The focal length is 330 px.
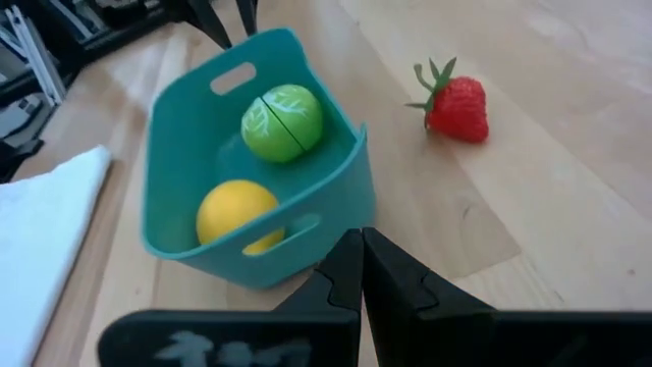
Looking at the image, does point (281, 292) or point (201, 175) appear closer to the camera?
point (281, 292)

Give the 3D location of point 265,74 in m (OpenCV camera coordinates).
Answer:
(-0.045, -0.080, 0.238)

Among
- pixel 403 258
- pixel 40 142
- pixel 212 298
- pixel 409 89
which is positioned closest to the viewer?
pixel 403 258

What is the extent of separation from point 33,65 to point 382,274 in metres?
0.642

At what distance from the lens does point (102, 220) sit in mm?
257

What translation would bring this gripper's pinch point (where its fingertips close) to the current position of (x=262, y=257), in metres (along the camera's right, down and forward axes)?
(-0.038, 0.012, 0.029)

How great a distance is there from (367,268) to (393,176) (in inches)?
4.24

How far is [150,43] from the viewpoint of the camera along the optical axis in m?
0.508

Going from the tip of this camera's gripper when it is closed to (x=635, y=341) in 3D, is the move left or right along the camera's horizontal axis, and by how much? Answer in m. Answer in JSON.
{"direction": "right", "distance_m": 0.022}

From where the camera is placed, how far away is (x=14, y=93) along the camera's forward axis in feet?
1.853

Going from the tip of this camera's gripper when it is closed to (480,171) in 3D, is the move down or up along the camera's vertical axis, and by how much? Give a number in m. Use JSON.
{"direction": "up", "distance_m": 0.025}

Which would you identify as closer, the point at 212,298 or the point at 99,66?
the point at 212,298

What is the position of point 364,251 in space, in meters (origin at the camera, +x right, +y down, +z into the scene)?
(0.010, 0.017, 0.085)

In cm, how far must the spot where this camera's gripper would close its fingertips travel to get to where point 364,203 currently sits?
4.0

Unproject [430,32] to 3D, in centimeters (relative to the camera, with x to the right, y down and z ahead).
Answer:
(8.2, -12.2, 26.0)

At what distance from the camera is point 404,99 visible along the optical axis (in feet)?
0.727

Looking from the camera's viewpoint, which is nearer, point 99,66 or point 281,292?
point 281,292

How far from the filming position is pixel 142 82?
0.415 m

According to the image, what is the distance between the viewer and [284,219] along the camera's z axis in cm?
12.5

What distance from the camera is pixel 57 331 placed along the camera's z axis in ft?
0.658

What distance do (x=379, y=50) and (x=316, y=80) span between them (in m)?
0.094

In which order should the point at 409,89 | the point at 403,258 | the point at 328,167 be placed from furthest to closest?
the point at 409,89 > the point at 328,167 > the point at 403,258

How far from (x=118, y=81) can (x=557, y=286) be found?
0.529 m

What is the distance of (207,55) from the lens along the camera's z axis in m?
0.392

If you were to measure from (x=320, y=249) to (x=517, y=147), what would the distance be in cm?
11.3

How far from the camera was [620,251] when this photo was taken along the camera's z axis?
0.125 metres

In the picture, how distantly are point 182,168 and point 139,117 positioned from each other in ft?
0.626
